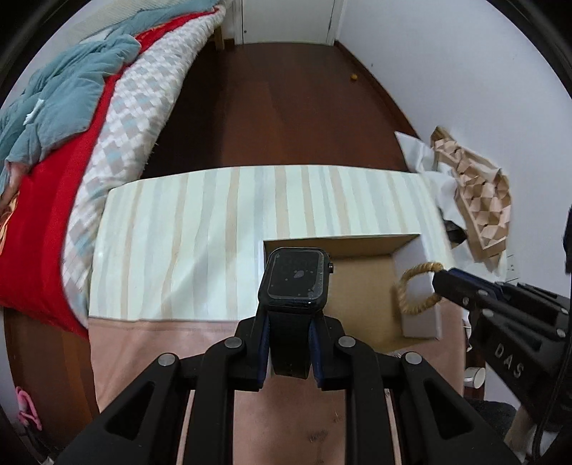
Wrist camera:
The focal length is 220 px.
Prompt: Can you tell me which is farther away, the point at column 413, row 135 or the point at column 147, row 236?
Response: the point at column 413, row 135

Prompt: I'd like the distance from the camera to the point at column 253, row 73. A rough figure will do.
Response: approximately 113 cm

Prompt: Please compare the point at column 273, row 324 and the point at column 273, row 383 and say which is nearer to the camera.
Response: the point at column 273, row 324

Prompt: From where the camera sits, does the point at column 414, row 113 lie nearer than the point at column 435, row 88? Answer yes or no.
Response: no

